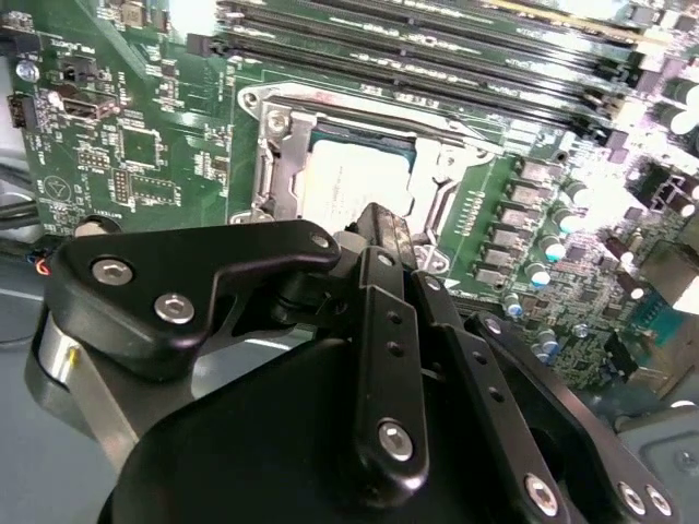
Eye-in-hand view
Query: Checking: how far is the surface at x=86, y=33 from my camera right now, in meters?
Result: 0.162 meters
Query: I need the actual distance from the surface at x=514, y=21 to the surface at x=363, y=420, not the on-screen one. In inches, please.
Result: 5.8 inches
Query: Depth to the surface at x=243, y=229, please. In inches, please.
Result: 4.1 inches
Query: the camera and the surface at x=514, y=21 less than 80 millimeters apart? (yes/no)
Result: No
